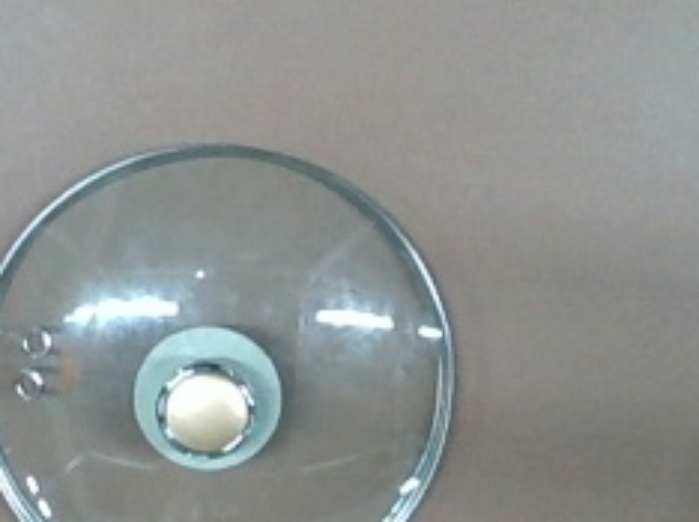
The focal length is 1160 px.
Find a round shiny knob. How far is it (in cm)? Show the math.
Pixel: (204, 413)
Edge pixels: (173, 378), (238, 444)
Apparent size = √((238 − 173)² + (444 − 378)²) = 93 px
Real size ≈ 4.2 cm
Distance from the camera = focal length × real size / apparent size = 1160 × 4.2 / 93 = 52.4 cm
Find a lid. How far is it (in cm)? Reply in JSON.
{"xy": [219, 353], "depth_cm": 54.5}
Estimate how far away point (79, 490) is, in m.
0.600
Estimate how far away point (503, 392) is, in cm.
58.6
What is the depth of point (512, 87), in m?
0.563
